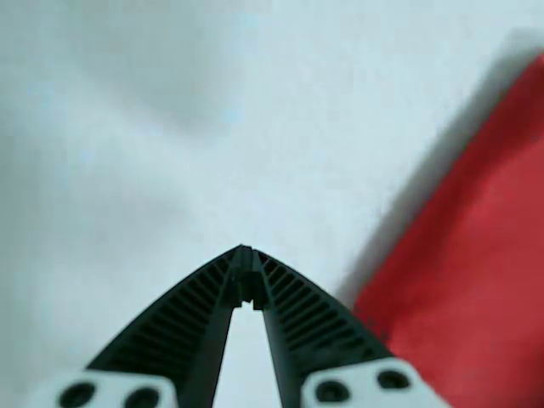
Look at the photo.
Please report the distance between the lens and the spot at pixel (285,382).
Roughly 0.085 meters.
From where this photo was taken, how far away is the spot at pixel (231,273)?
Roughly 0.117 meters.
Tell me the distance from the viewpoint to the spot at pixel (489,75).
Roughly 0.136 meters.
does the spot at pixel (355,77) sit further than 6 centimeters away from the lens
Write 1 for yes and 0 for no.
1
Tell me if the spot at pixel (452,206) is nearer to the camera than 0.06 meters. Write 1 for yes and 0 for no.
0
